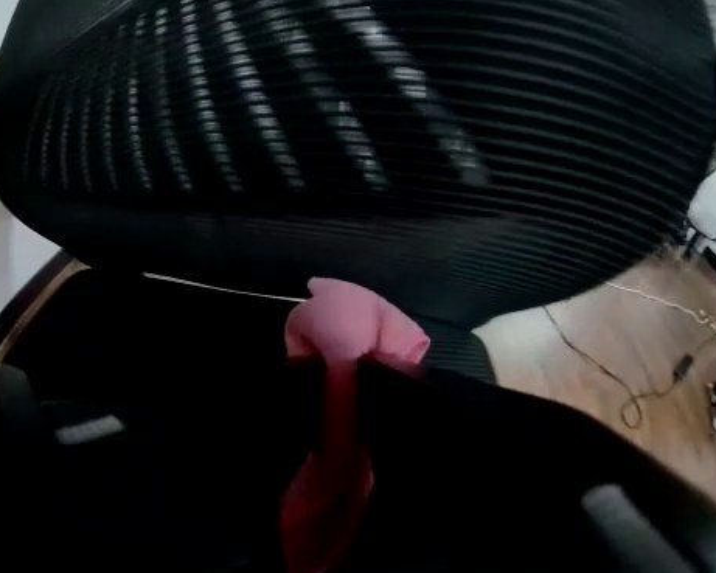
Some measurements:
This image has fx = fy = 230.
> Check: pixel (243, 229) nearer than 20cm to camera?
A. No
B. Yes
B.
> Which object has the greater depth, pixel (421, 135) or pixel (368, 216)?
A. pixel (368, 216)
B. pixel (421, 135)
A.
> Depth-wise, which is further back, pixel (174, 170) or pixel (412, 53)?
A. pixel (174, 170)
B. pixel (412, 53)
A.
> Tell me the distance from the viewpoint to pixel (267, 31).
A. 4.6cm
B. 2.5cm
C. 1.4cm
A.
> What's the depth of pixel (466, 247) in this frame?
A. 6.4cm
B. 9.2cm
B.
